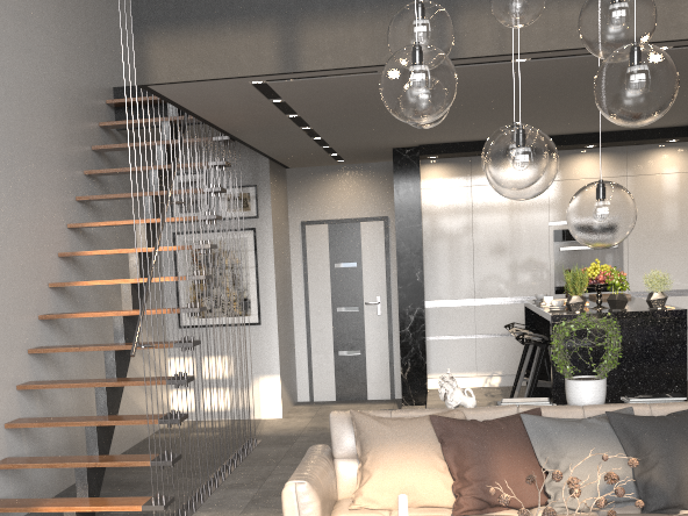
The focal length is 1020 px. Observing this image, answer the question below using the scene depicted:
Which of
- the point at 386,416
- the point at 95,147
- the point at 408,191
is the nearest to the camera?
the point at 386,416

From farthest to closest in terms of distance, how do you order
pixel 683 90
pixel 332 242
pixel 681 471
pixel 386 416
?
1. pixel 332 242
2. pixel 683 90
3. pixel 386 416
4. pixel 681 471

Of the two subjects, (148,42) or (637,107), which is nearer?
(637,107)

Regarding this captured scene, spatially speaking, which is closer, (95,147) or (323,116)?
(323,116)

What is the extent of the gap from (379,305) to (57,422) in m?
5.62

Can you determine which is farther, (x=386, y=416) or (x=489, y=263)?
(x=489, y=263)

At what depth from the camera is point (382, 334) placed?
37.8ft

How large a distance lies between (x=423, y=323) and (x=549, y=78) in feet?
13.0

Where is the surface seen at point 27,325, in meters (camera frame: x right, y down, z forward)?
(-2.19, 0.46, 6.92)

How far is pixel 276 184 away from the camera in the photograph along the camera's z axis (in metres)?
10.8

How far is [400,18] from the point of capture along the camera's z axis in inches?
135

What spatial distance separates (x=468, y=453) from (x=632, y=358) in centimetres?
266

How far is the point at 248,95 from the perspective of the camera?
646 centimetres

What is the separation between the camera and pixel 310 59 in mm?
5746

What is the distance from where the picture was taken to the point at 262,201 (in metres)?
10.4

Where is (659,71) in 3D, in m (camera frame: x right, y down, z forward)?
(0.89, -0.52, 3.04)

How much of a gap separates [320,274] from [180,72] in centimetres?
592

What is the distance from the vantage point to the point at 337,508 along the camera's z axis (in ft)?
16.3

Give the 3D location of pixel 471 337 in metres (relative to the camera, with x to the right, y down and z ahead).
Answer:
(1.28, 0.81, 10.40)

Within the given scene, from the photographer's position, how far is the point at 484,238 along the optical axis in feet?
34.0

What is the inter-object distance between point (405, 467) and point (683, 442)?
1302mm

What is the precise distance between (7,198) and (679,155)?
254 inches

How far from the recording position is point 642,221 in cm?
1023
